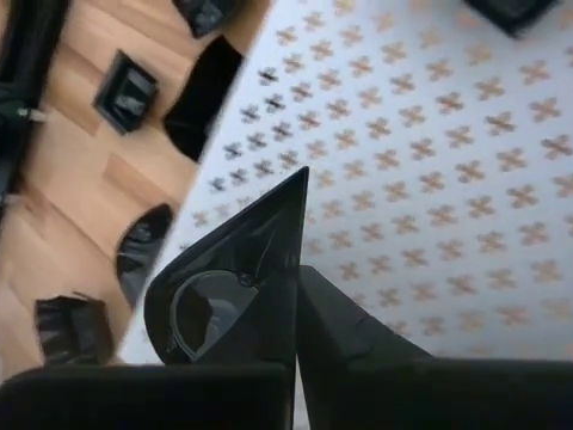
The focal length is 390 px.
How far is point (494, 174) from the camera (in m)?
0.114
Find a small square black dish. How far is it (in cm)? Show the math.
Location: (125, 94)
Edges: (111, 125), (139, 67)
Size in the image = √((139 − 111)² + (125 − 67)²) = 64 px
Physical size ≈ 6.0 cm
Distance = focal length × physical size / size in the image = 390 × 6.0 / 64 = 36.6 cm
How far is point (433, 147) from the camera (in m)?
0.121
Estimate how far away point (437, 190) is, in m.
0.121
